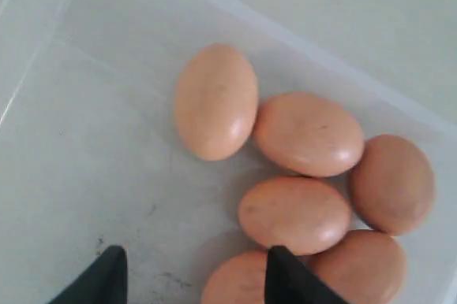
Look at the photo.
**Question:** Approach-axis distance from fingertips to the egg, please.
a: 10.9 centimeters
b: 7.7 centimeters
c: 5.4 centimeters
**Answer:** c

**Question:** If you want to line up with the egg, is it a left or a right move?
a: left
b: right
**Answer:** b

